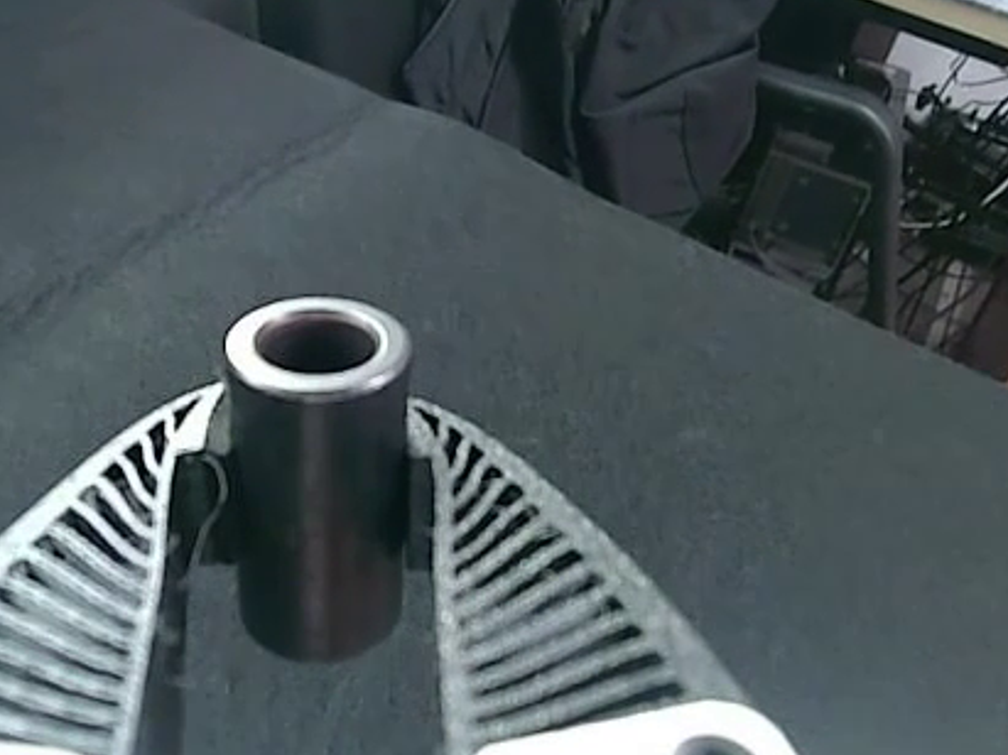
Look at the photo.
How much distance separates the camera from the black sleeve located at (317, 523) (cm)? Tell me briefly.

Maybe 11.8 centimetres.

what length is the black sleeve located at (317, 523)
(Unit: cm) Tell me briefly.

Roughly 4.1 centimetres at its longest.

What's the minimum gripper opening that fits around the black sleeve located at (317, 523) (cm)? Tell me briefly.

Close to 2.0 centimetres.

